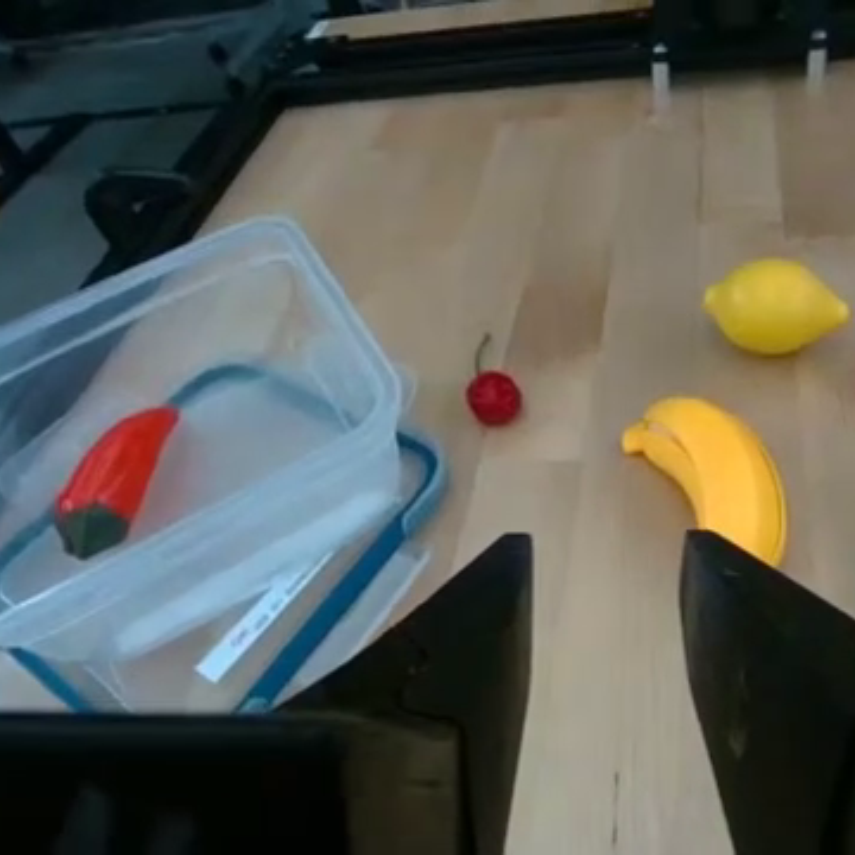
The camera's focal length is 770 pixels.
Operator: Tell me the name of whichever is closer to the gripper's fingertips, the lemon or the banana. Answer in JSON.
Robot: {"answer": "banana"}
Operator: in the frame, does the red pepper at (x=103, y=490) sit left or right of the banana? Answer in JSON.
Robot: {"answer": "left"}
Operator: Answer up or down. In the frame, which way is the lemon from the red pepper? Answer in JSON.
Robot: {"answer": "up"}
